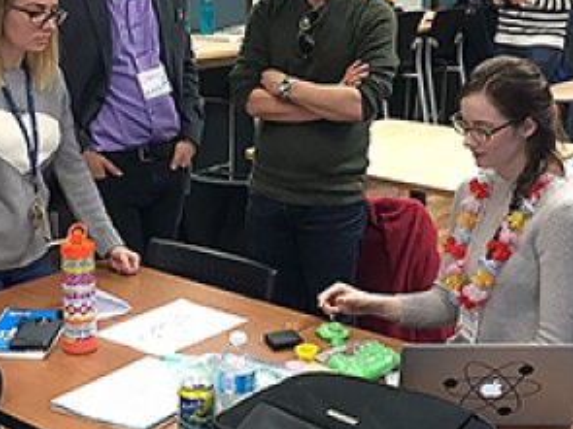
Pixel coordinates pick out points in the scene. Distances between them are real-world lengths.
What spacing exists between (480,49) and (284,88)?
490 cm

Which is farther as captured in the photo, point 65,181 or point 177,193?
point 177,193

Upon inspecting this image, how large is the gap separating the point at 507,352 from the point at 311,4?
136 centimetres

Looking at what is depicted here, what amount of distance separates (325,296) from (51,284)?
2.42 ft

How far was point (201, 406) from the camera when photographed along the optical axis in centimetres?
152

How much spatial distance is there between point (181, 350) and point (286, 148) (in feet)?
2.56

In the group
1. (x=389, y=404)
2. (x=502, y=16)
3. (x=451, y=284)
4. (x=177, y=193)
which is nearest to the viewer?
(x=389, y=404)

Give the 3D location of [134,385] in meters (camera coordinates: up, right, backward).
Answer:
(-0.31, -0.27, -1.79)

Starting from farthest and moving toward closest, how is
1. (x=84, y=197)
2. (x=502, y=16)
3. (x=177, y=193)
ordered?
(x=502, y=16)
(x=177, y=193)
(x=84, y=197)

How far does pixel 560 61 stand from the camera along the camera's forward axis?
18.4 feet

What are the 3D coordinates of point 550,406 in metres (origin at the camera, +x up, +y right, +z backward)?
(-0.31, 0.43, -1.58)

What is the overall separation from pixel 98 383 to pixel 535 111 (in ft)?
3.22

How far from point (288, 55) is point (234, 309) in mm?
781

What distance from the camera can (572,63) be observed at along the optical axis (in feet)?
22.2

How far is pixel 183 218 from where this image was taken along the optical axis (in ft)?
11.3

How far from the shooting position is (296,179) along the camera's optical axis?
2.54m

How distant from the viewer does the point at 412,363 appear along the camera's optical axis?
1.50 metres

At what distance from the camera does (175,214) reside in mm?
2936

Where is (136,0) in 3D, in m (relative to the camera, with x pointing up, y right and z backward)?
(0.61, -0.42, -2.76)

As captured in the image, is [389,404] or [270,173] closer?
[389,404]

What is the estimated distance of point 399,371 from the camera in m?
1.65

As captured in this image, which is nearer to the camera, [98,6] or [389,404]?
[389,404]

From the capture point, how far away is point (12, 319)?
2078 millimetres
